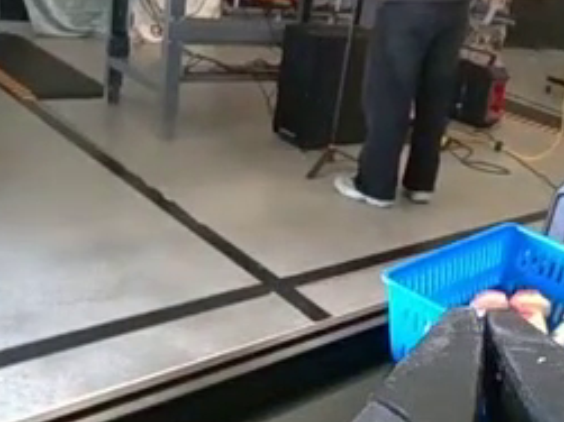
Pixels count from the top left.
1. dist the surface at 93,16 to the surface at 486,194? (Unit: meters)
2.715m.
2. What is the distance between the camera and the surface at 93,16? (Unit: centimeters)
467.8cm.
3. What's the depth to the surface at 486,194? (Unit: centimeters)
327.3cm.
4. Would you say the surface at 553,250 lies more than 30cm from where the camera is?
Yes.
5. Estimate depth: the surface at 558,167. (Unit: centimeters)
367.2cm.
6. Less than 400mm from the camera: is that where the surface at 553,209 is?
No.
